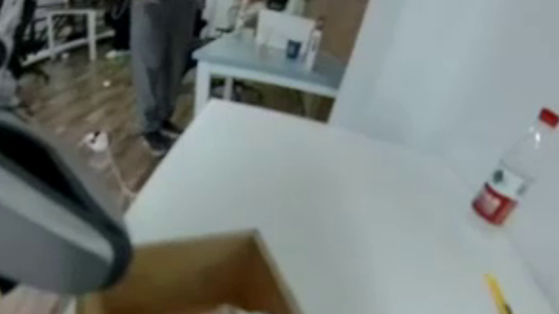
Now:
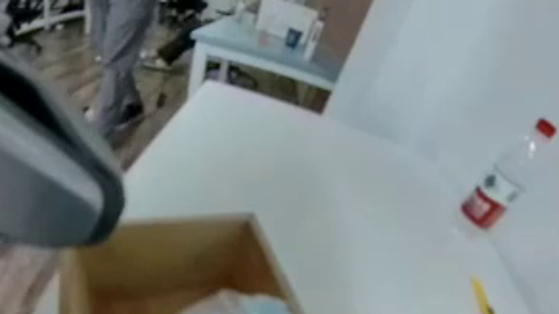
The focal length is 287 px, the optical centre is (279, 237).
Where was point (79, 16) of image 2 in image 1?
[83, 43]
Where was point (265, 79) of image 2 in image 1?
[269, 91]
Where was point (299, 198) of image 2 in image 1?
[307, 208]
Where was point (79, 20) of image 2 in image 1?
[84, 47]
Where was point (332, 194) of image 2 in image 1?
[339, 202]
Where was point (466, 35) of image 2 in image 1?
[462, 31]
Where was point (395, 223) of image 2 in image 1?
[405, 226]
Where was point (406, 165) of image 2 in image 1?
[414, 167]
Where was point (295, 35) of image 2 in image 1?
[295, 46]
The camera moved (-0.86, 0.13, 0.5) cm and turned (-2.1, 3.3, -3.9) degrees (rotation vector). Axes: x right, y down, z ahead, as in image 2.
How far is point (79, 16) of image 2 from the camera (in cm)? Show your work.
Match in image 1: (83, 43)
Lens distortion: too large to triangulate
Depth ≈ 340.5 cm
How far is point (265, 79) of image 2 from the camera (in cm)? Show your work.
Match in image 1: (269, 91)
Lens distortion: too large to triangulate
Depth ≈ 321.6 cm
